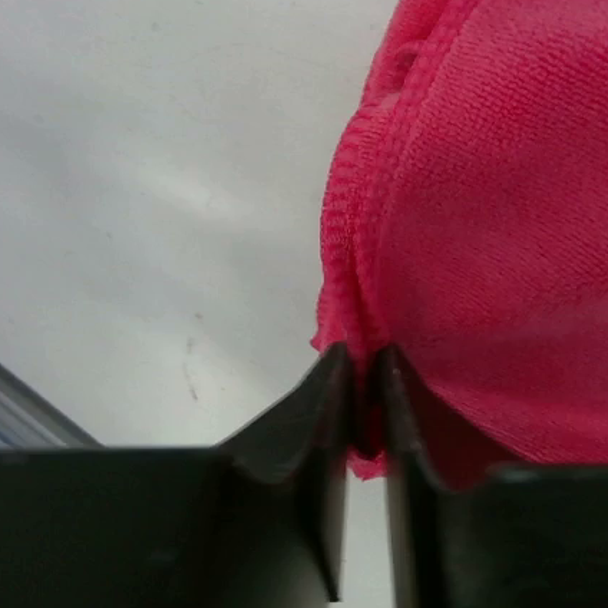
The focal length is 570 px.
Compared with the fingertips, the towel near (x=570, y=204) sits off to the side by 44 mm to the right.
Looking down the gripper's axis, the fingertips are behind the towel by 8 mm.
